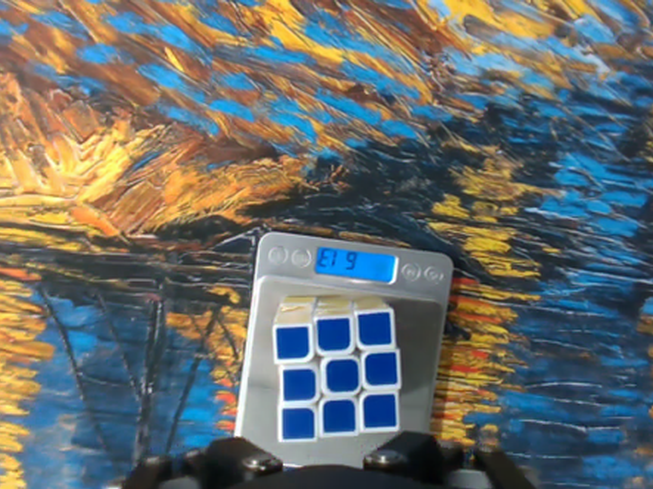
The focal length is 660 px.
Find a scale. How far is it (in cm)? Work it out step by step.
Location: (348, 296)
Endpoints: (246, 343), (436, 368)
Apparent span = sqrt((436 - 246)**2 + (368 - 343)**2) = 192 px
Real span ~ 10.4 cm
Depth = focal length * real span / apparent span = 660 * 10.4 / 192 = 35.8 cm
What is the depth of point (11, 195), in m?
0.353
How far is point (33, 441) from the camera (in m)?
0.366
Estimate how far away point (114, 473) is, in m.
0.370
